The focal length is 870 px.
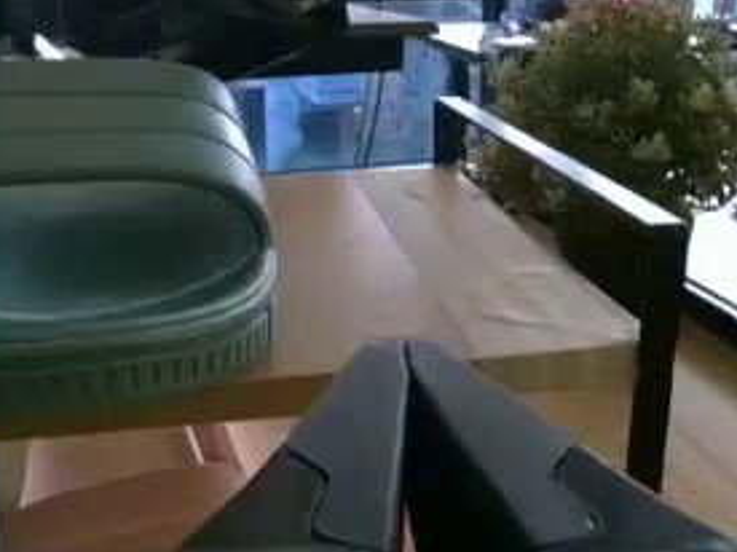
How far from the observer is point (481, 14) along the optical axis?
146.01 inches

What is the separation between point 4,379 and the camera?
201mm

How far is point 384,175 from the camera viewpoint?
0.379 m

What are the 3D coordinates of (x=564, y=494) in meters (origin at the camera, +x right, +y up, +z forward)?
(0.015, -0.017, 0.069)

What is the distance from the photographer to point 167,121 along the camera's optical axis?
24.8 cm

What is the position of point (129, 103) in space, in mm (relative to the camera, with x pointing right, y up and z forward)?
(-71, 51, 254)

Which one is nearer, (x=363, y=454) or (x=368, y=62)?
(x=363, y=454)

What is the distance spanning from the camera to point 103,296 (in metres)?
0.226

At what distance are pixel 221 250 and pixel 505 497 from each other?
0.191m

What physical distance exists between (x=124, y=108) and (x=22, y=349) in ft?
0.274

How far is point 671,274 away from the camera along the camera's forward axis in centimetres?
25.4

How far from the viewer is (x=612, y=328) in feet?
0.816

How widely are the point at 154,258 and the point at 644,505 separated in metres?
0.200

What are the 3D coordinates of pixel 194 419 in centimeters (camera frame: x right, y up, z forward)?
(-4.5, -3.6, 22.4)

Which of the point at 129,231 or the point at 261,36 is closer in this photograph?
the point at 129,231

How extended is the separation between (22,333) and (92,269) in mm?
40

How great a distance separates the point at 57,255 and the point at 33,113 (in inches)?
1.61

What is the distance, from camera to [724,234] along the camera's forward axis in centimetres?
334.0

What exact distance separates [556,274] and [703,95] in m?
0.270

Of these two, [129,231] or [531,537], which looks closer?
[531,537]

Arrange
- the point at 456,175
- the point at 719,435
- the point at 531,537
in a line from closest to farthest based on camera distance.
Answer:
the point at 531,537
the point at 456,175
the point at 719,435

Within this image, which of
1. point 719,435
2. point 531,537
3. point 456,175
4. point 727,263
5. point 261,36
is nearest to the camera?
point 531,537

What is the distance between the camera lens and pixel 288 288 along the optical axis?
26.3 centimetres
